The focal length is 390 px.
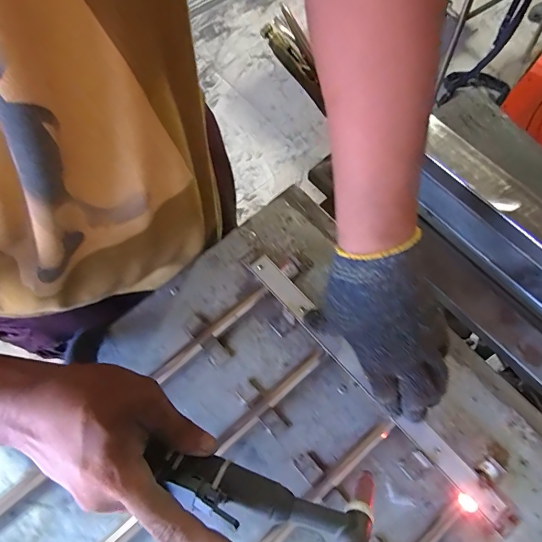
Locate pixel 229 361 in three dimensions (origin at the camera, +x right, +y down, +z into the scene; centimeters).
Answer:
(-4.6, 10.3, 44.2)

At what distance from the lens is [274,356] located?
1.453ft

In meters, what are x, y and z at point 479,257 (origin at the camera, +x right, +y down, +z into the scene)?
(0.274, -0.016, 0.500)

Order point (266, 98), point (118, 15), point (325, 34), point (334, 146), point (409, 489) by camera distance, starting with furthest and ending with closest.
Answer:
point (266, 98) → point (409, 489) → point (334, 146) → point (325, 34) → point (118, 15)

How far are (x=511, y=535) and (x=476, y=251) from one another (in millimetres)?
320

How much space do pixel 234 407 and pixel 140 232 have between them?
0.205 metres

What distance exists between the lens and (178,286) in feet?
1.581

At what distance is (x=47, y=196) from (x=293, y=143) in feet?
4.902

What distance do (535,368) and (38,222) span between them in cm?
51.1

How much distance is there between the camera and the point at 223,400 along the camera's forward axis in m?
0.423

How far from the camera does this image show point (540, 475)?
1.213ft

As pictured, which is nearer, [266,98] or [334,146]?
[334,146]

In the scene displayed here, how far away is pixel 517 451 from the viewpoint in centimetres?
38.1

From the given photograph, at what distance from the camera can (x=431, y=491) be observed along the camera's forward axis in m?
0.373

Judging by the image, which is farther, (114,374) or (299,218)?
(299,218)

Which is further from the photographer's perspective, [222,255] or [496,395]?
[222,255]

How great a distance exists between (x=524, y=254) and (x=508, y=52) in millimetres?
1976

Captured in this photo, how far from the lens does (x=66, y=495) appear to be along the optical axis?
0.400 metres

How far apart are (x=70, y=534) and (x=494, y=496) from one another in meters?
0.414

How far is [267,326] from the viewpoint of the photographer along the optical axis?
1.498 ft

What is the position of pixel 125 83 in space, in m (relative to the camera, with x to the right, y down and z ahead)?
(-0.088, -0.114, 0.257)

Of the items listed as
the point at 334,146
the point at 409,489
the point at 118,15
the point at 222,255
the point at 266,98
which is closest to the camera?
the point at 118,15

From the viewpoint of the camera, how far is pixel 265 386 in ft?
1.400
